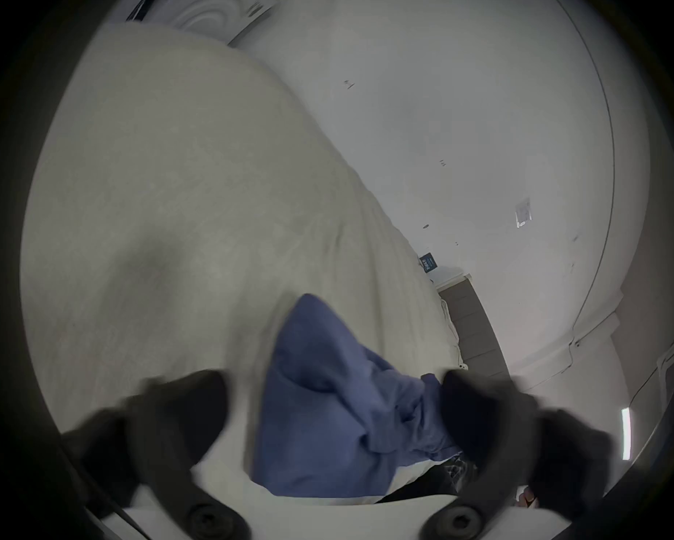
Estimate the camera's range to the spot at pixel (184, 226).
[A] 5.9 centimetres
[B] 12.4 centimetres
B
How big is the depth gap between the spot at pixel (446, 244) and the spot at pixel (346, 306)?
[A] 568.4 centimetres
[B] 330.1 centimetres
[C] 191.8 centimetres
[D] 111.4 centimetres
D
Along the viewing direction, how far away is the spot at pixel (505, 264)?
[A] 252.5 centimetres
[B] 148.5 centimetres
B
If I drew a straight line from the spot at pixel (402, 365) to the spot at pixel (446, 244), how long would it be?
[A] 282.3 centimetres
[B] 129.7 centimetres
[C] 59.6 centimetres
B
